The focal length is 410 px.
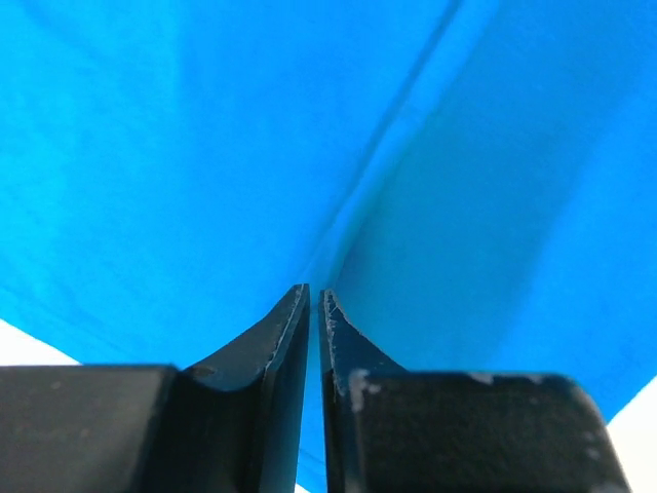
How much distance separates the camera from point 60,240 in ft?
0.607

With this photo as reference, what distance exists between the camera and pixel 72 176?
0.572 ft

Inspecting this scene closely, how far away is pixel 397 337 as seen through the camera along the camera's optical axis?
0.543 feet

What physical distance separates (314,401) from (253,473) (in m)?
0.110

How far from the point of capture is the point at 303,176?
0.156 m

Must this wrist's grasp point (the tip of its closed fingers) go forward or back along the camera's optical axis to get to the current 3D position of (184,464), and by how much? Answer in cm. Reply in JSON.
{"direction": "back", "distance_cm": 10.8}

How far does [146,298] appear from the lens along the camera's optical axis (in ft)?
0.606

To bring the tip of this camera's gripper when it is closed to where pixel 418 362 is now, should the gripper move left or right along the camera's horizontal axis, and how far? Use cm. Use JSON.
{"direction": "right", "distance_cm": 4.3}

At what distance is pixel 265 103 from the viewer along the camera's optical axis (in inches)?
5.94

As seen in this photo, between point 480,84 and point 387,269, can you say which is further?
point 387,269

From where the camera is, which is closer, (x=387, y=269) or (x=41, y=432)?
(x=41, y=432)

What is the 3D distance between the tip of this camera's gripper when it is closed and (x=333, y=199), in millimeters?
38

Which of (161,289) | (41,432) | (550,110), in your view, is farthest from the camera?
(161,289)

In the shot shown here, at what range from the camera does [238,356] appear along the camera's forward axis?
8.3 cm

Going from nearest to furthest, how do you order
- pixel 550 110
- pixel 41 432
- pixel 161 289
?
pixel 41 432 → pixel 550 110 → pixel 161 289

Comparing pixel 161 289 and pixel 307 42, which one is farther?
pixel 161 289

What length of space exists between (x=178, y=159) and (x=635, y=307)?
0.182 metres

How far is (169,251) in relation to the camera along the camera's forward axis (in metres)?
0.176

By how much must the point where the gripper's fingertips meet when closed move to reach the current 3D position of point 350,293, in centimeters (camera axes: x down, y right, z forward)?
(0.0, 1.5, 1.4)

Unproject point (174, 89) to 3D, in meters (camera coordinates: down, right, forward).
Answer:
(-0.063, -0.059, 0.156)

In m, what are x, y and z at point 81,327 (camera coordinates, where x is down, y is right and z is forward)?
(0.037, -0.120, 0.196)

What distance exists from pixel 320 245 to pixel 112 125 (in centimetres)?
9.9

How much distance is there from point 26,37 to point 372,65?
0.460 ft

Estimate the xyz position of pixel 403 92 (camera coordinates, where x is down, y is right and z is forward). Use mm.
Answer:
(-55, 27, 140)

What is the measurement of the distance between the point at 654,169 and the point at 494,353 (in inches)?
3.31

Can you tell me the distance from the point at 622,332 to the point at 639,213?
0.044 metres

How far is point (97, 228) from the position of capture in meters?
0.179
